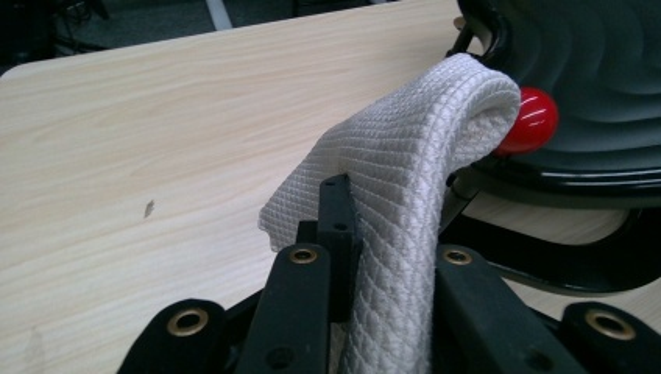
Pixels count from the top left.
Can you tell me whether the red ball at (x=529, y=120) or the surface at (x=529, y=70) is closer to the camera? That's the red ball at (x=529, y=120).
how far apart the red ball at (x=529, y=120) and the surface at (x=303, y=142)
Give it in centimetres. Looks like 20.6 cm.
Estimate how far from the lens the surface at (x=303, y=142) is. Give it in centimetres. The depth is 32.4 cm.
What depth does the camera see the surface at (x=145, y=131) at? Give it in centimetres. Approximately 31.4 cm.
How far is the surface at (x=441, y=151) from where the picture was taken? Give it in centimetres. The depth is 8.2 cm.
